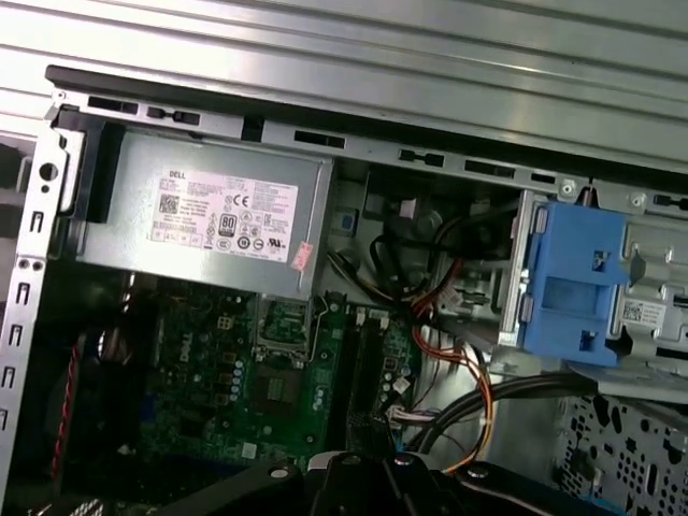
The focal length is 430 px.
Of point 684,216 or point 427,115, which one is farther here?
point 427,115

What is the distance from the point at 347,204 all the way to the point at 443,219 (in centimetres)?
8.7

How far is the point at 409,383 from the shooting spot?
364 mm

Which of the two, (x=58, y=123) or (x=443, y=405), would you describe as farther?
(x=443, y=405)

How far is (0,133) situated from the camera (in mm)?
392

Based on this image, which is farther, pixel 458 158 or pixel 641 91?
pixel 641 91

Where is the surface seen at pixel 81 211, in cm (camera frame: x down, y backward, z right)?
(-2.7, -22.3, -13.9)

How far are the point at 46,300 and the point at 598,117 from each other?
460 mm

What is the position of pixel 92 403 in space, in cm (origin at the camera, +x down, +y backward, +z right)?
(8.8, -26.2, -15.6)

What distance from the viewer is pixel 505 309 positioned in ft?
0.742

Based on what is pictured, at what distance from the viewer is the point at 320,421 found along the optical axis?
0.373m

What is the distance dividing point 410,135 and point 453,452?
0.301 m

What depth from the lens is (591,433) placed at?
1.149 feet

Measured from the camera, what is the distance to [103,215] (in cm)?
23.3

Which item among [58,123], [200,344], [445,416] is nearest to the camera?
[58,123]

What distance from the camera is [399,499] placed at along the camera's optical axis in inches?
3.72

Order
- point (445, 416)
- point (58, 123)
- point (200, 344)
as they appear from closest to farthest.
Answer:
point (58, 123)
point (445, 416)
point (200, 344)

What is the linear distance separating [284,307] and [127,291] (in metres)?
0.128

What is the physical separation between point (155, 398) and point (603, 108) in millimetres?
489

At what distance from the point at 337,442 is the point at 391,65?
0.344 meters

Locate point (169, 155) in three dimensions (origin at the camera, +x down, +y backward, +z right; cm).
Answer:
(-5.9, -23.4, -9.7)

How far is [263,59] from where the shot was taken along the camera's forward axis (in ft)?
1.288

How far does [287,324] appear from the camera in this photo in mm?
375
